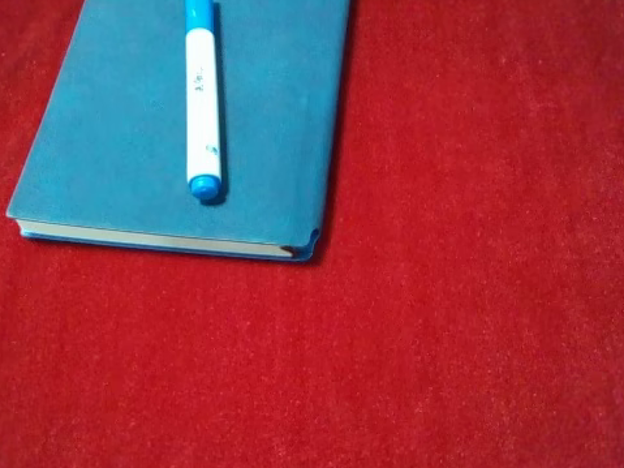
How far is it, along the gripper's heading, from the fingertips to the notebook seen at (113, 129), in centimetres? 29.9 centimetres
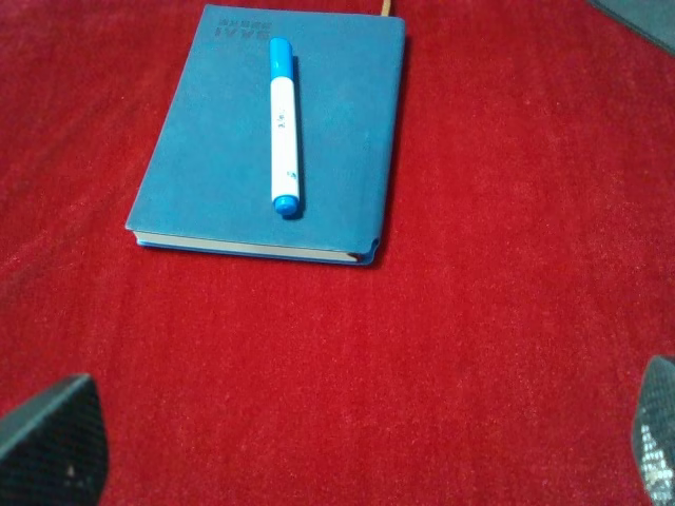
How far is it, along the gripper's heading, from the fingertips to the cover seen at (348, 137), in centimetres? 31.1 centimetres
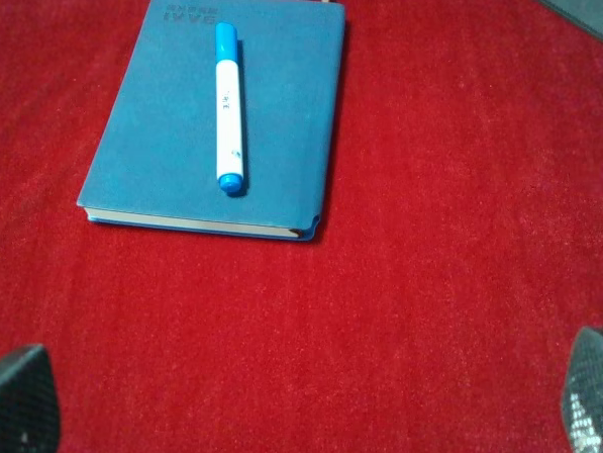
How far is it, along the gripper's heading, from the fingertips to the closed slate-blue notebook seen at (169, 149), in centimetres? 29.1 centimetres
